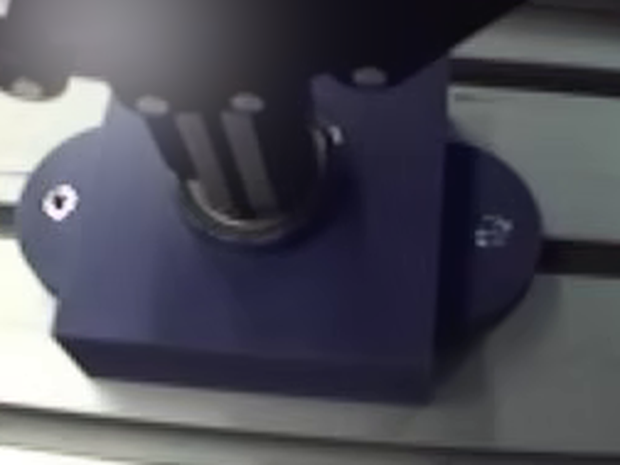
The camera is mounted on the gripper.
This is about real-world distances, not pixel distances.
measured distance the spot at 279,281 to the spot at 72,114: 3 inches
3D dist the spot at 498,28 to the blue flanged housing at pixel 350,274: 4 inches
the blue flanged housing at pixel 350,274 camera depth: 7 inches
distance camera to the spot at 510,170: 8 inches
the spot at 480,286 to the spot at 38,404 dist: 4 inches
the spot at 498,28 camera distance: 9 inches
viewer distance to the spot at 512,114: 9 inches
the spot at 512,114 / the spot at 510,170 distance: 1 inch
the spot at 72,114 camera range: 9 inches
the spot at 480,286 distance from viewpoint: 8 inches
